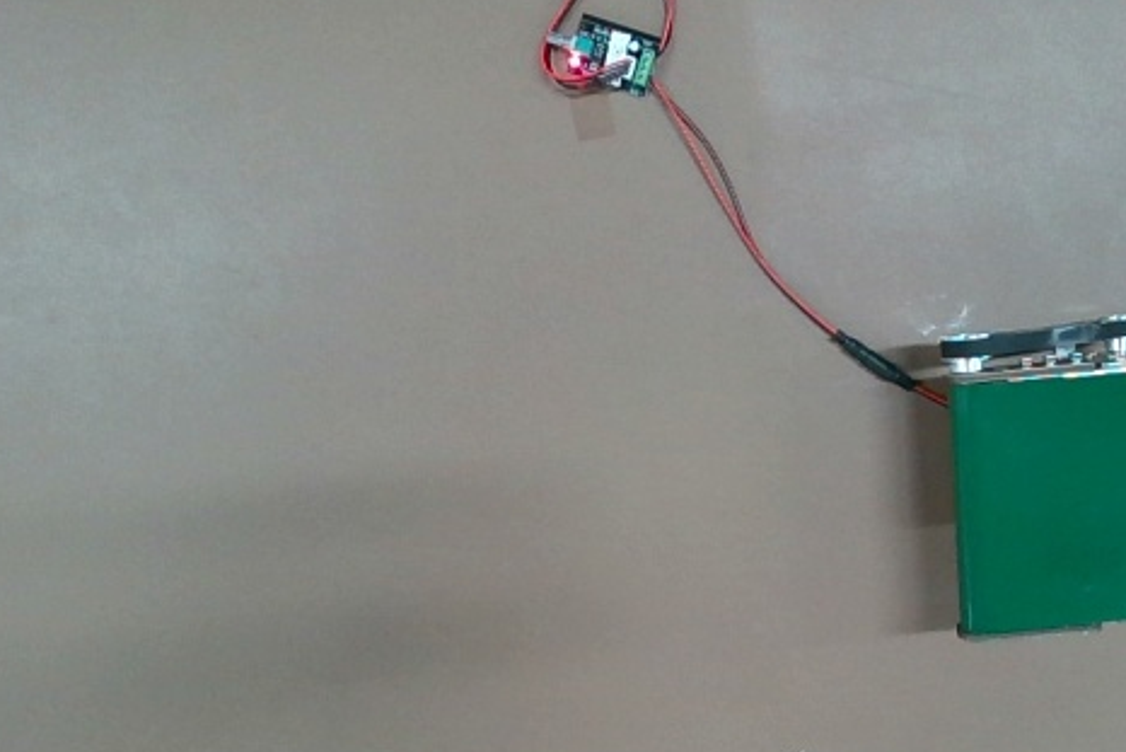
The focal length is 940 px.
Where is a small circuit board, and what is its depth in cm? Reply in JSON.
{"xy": [612, 49], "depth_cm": 55.2}
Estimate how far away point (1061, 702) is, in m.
0.629
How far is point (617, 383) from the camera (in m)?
0.594
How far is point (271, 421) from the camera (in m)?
0.597
